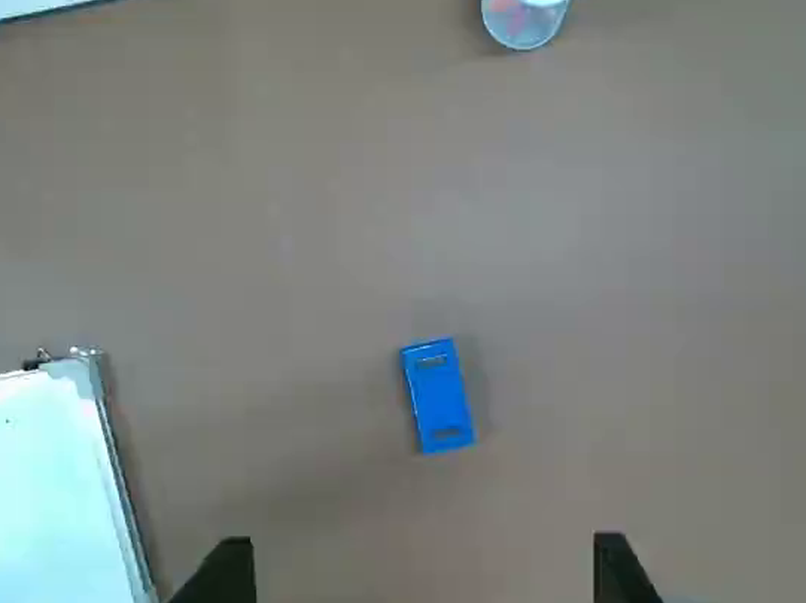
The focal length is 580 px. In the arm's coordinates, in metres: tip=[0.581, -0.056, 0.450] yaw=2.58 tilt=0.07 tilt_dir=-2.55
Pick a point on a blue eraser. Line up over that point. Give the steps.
Blue eraser: pixel (431, 364)
Going straight down, the gripper lands at: (442, 370)
Error right in the image ≈ -0.010 m
Error up in the image ≈ 0.007 m
Image right, in the arm's axes = (cos(yaw), sin(yaw)) = (cos(2.58), sin(2.58)) = (-0.846, 0.533)
Image up, in the arm's axes = (-sin(yaw), cos(yaw)) = (-0.533, -0.846)
Move = error right × image right + error up × image up = -0.010 × (-0.846, 0.533) + 0.007 × (-0.533, -0.846) = (0.005, -0.011) m
New position = tip + move = (0.581, -0.056) + (0.005, -0.011) = (0.586, -0.067) m
Length of the move = √(0.005² + (-0.011)²) = 0.012 m
Lined up before moving (within 0.02 m)? 0.012 < 0.02, so yes
